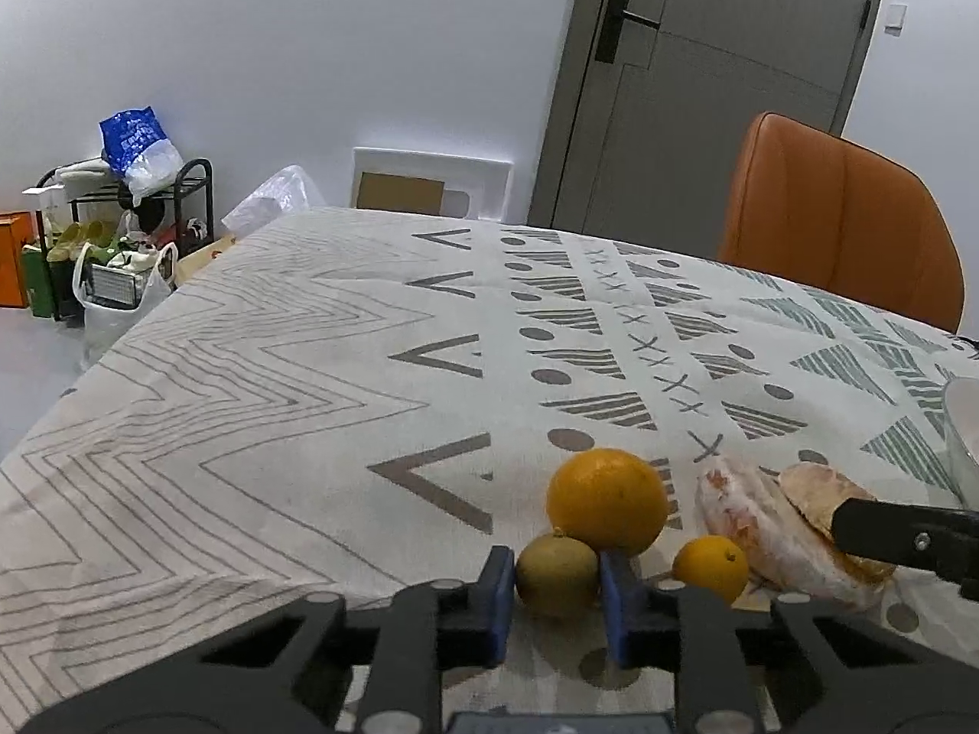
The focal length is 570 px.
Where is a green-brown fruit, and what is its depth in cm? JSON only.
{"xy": [557, 572], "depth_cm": 14.3}
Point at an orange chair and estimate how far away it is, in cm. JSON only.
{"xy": [833, 220], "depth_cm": 72.7}
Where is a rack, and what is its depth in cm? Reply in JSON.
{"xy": [207, 197], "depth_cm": 140.2}
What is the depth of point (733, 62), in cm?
135.3
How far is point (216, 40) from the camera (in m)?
1.153
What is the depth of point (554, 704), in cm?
14.4
